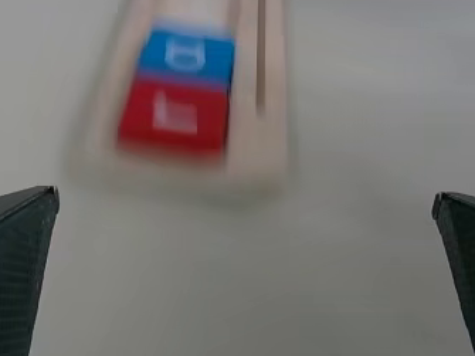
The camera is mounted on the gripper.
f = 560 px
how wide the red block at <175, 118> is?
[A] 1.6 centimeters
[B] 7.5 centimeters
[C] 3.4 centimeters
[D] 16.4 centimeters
C
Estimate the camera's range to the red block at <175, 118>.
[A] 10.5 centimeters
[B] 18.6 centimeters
B
